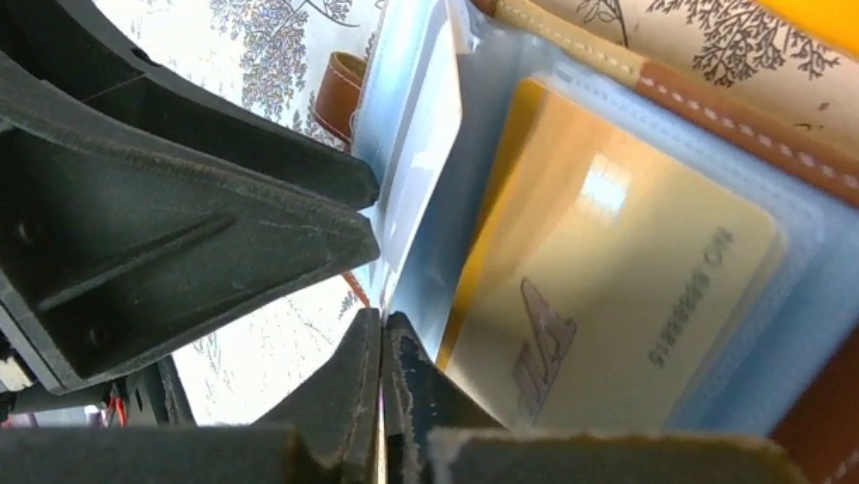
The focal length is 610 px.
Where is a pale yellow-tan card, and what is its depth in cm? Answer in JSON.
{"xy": [623, 259], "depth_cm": 10.1}
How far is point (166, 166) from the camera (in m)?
0.14
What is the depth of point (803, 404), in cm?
9.4
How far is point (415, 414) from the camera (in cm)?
8.2
